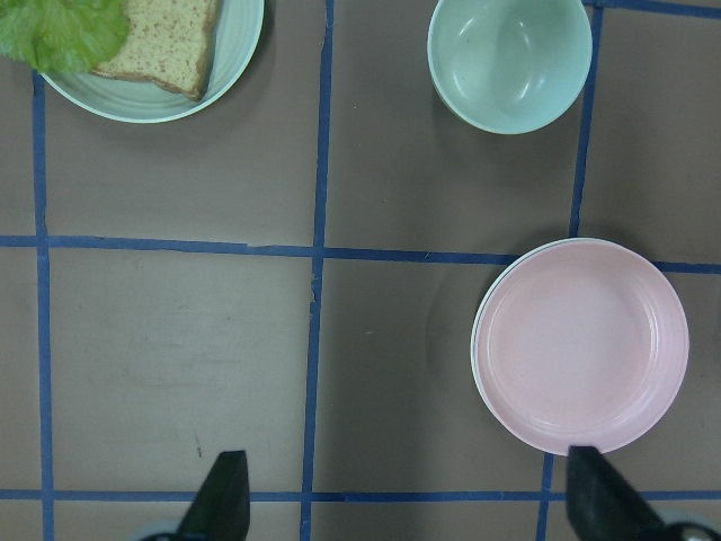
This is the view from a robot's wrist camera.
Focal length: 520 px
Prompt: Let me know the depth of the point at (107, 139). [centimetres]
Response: 45.7

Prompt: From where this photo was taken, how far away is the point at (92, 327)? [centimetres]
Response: 47.6

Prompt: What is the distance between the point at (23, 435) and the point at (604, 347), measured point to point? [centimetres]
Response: 56.1

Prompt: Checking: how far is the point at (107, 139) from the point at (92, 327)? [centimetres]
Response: 17.0

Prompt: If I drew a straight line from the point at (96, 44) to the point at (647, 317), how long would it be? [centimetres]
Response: 54.8

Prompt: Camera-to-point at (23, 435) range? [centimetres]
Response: 48.3

